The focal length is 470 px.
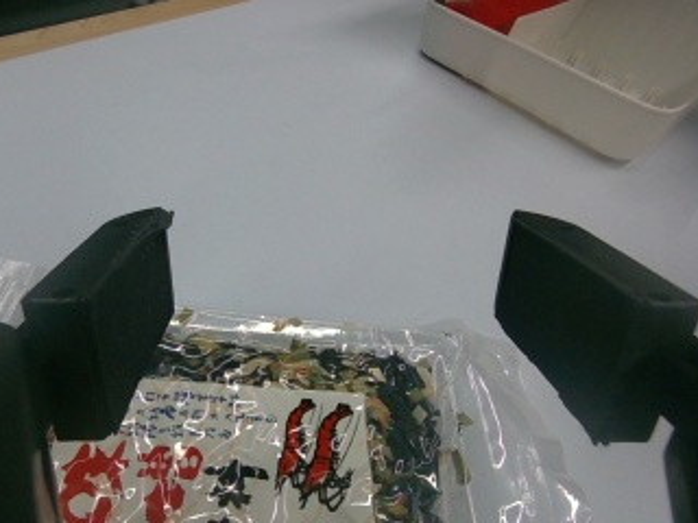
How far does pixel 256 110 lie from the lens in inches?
13.60

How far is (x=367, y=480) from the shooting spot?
17.9 centimetres

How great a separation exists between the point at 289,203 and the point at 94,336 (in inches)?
8.84

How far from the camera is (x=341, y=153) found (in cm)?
33.1

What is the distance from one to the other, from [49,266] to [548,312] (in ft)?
0.747

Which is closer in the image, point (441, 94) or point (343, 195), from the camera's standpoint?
point (343, 195)

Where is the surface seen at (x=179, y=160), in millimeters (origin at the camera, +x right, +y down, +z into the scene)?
(-109, -65, 294)

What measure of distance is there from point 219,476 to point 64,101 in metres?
0.281

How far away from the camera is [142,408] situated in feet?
0.583

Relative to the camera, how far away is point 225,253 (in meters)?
0.252

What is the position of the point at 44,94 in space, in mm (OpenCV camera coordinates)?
(-213, -117, 310)

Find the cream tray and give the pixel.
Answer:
[607,75]

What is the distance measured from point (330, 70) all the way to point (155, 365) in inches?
11.95

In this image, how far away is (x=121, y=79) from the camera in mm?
339

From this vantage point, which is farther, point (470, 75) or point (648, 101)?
point (648, 101)

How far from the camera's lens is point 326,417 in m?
0.192

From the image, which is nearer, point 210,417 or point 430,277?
point 210,417

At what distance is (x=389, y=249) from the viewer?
0.280m

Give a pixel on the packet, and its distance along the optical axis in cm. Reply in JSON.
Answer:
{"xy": [280, 434], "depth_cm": 18.3}
